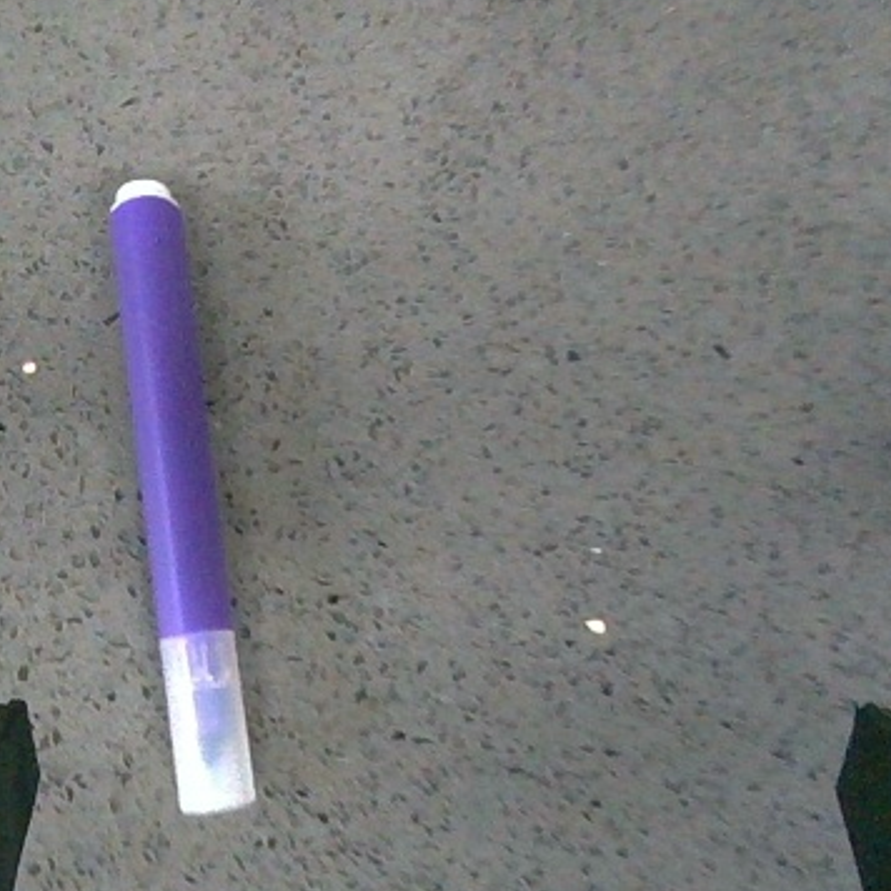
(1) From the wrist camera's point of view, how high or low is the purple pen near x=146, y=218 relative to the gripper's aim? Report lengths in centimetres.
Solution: 2.2 up
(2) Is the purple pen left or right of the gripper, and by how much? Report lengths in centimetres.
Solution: 4.9 to the left
